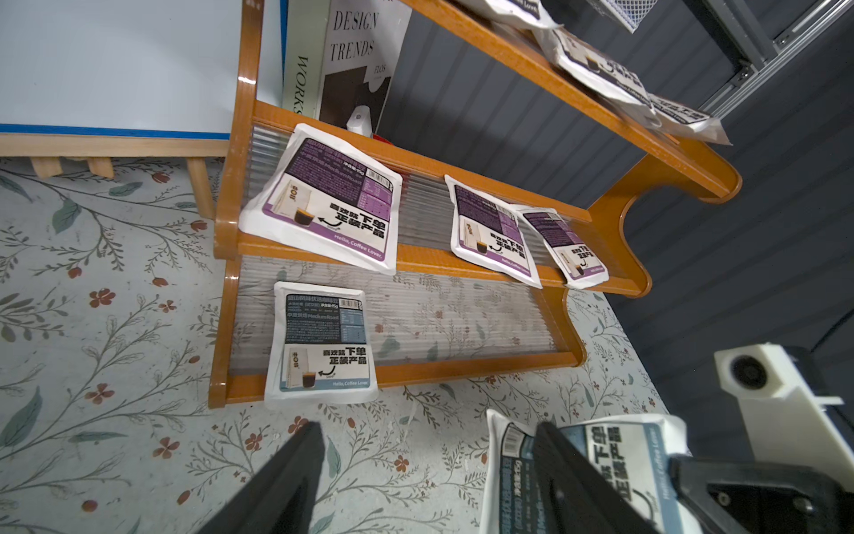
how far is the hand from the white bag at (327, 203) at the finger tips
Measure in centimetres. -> ~16.2 centimetres
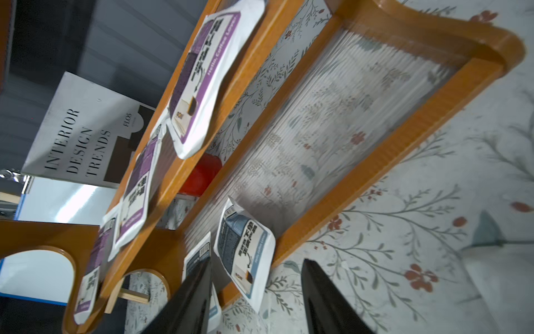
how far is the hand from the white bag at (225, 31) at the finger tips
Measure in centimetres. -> ~13.4 centimetres
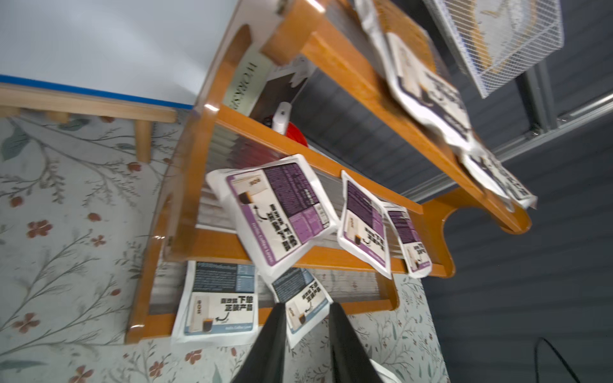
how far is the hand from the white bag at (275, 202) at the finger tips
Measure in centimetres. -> ~11.7 centimetres
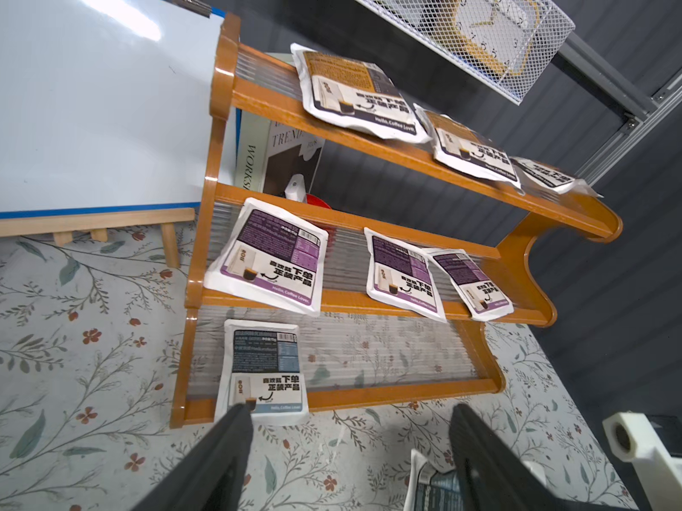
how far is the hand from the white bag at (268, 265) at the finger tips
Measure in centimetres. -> ~18.5 centimetres
